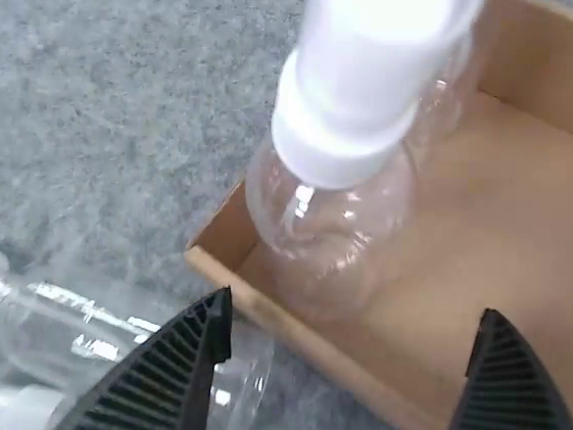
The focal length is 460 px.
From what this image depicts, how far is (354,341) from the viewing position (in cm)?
18.5

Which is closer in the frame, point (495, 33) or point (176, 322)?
point (176, 322)

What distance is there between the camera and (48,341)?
0.193 m

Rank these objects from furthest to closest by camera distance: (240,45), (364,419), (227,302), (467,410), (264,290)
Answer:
(240,45), (264,290), (364,419), (227,302), (467,410)

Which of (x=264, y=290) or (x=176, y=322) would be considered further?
(x=264, y=290)

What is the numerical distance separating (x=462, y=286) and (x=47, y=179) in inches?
7.88

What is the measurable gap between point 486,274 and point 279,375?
0.097m

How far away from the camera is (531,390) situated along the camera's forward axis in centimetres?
8.9

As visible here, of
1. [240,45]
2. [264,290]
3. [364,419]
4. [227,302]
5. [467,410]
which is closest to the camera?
[467,410]

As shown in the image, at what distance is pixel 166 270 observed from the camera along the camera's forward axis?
204mm

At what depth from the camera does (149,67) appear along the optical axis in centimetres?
25.8

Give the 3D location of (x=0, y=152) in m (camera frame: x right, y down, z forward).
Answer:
(-0.146, -0.032, 0.236)

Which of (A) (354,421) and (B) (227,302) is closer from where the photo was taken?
(B) (227,302)

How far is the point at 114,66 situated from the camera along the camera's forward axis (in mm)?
259

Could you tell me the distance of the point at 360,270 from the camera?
197 mm

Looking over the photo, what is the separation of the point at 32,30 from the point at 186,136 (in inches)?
5.06

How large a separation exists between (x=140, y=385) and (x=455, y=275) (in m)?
0.147

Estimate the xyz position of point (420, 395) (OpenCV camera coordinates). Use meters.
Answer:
(0.051, 0.069, 0.175)

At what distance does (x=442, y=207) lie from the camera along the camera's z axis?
209 mm

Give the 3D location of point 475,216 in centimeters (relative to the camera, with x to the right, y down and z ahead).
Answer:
(8.4, 0.1, 20.6)

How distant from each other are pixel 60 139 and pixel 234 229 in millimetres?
121

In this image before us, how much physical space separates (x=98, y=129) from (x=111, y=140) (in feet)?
0.036

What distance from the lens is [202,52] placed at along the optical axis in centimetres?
26.1
